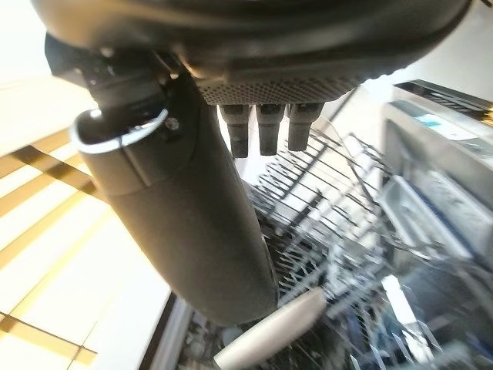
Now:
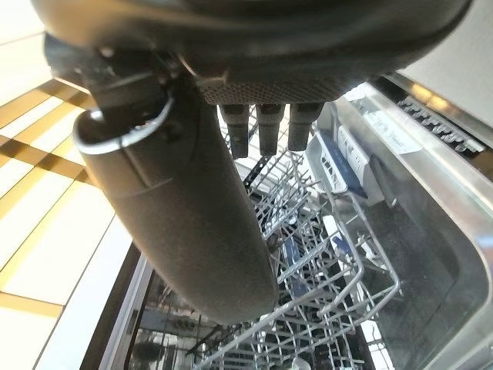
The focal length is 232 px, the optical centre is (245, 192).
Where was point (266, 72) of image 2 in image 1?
on the gripper
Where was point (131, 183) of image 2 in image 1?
on the gripper
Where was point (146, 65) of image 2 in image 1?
on the gripper
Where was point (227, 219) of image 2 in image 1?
on the gripper
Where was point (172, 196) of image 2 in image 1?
on the gripper
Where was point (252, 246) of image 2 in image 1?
on the gripper
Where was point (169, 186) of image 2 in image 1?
on the gripper
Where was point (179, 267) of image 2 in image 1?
on the gripper
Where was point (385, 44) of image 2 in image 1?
on the gripper
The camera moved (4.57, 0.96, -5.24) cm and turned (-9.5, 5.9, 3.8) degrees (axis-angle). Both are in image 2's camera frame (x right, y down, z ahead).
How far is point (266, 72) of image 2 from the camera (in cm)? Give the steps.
In image 1: it moves with the camera, so can't triangulate
Estimated depth ≈ 5.4 cm
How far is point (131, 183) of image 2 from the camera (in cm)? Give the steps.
In image 1: it moves with the camera, so can't triangulate
Estimated depth ≈ 5.1 cm
